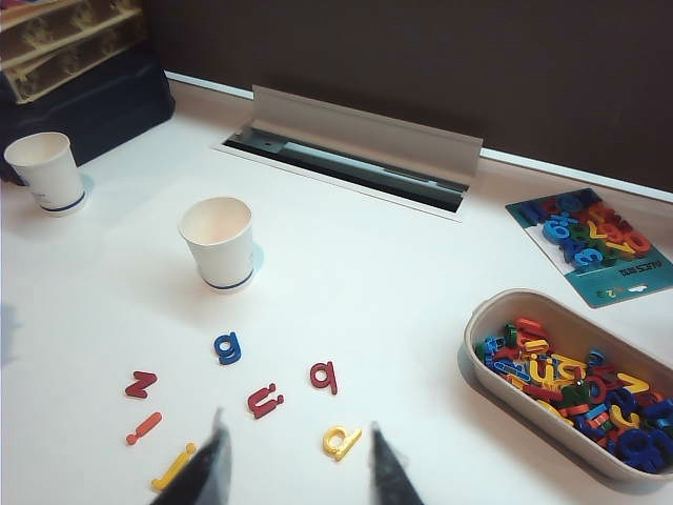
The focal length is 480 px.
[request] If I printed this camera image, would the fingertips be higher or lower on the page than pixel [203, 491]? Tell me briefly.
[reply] In the camera image, the fingertips appear higher than pixel [203, 491].
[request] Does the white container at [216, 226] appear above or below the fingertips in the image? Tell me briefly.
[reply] The white container at [216, 226] appears above the fingertips in the image.
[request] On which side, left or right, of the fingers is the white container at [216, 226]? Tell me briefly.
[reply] Left!
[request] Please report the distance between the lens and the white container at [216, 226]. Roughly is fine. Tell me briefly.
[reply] Estimated at 520 mm.
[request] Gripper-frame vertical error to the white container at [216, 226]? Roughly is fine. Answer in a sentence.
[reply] It's 168 mm down.
